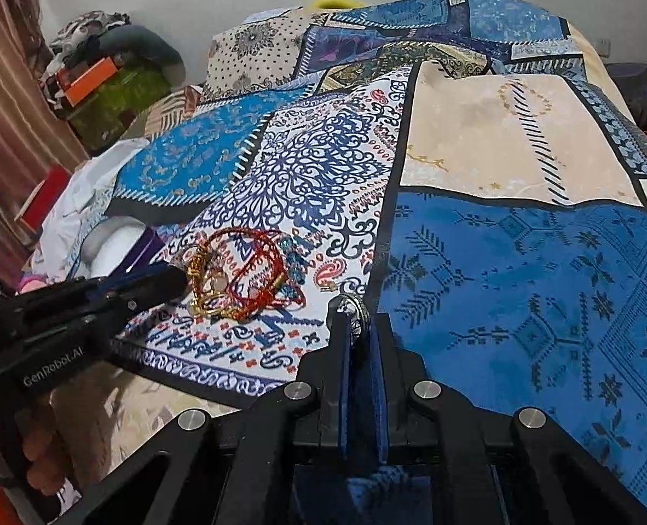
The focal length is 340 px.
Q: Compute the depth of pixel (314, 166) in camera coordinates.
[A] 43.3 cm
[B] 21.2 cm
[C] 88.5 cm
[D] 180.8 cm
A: [B] 21.2 cm
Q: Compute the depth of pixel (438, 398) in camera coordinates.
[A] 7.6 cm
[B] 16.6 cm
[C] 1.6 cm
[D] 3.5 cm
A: [A] 7.6 cm
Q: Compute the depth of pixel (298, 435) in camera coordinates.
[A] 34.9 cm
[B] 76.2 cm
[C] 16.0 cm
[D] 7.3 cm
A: [D] 7.3 cm
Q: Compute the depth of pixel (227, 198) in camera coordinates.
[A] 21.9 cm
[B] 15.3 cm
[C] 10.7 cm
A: [A] 21.9 cm
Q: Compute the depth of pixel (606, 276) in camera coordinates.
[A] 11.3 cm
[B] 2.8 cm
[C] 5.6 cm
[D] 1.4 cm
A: [A] 11.3 cm
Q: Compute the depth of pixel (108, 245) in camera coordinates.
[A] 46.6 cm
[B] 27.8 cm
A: [B] 27.8 cm
